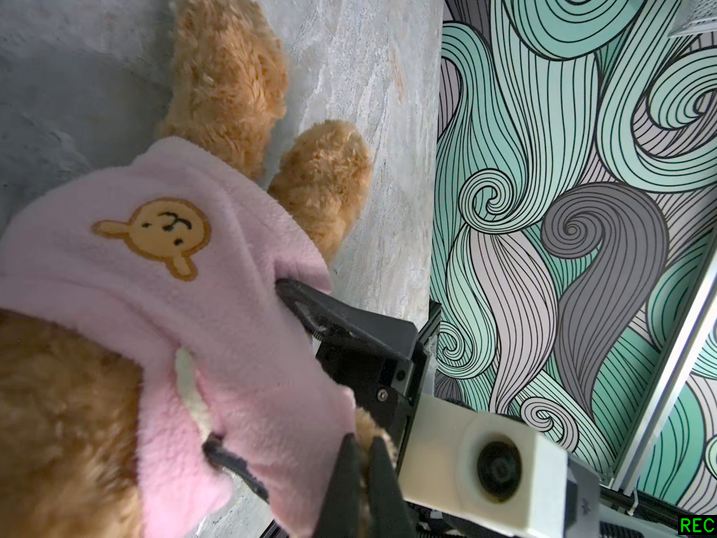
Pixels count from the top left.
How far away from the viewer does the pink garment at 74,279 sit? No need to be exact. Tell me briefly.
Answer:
Approximately 0.09 m.
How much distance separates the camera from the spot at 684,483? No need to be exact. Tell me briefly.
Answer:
Roughly 0.56 m.
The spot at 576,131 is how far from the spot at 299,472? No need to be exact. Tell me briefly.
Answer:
Roughly 0.61 m.
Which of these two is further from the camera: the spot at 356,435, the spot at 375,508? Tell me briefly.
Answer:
That would be the spot at 356,435.
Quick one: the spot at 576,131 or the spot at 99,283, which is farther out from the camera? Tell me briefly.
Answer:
Farther: the spot at 576,131
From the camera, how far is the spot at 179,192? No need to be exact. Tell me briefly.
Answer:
Maybe 0.12 m.
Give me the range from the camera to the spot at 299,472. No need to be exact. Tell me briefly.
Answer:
Roughly 0.08 m from the viewpoint.
